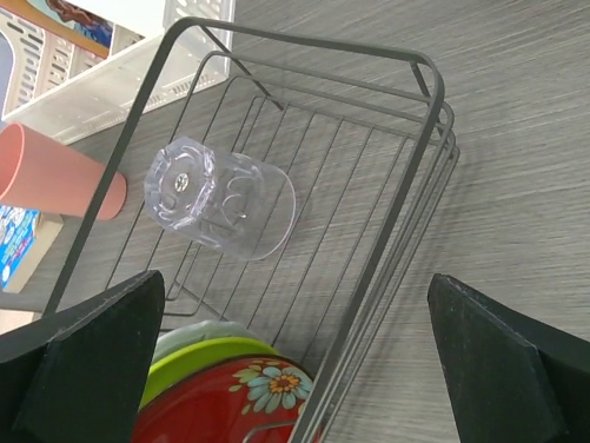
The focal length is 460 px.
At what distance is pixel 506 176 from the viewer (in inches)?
11.78

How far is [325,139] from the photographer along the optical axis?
39.4 cm

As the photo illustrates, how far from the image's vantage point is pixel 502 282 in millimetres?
285

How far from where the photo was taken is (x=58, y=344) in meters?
0.086

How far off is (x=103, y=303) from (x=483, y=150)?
275mm

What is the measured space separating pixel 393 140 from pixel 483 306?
261 mm

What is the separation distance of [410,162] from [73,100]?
1.544ft

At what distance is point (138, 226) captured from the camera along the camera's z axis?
20.48 inches

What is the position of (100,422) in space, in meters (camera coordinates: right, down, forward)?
(-0.044, 0.046, 0.104)

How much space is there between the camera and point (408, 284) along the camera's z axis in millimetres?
321

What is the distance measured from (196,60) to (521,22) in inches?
11.54

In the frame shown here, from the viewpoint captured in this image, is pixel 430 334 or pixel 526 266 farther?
pixel 430 334

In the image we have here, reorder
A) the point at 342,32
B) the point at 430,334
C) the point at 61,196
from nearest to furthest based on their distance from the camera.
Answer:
the point at 430,334, the point at 342,32, the point at 61,196

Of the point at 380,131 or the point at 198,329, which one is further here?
the point at 380,131

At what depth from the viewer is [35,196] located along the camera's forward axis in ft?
1.524

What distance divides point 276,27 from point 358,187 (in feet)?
0.686

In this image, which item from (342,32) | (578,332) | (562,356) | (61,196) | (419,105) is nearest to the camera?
(562,356)

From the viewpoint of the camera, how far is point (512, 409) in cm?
9.0

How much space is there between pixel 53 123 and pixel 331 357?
0.545 metres

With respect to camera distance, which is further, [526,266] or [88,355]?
[526,266]

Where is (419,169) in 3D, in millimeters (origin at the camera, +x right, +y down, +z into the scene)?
(91, -38, 336)

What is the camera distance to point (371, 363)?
0.322 meters

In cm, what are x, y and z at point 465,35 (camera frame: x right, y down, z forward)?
(12.7, -13.8, 34.1)
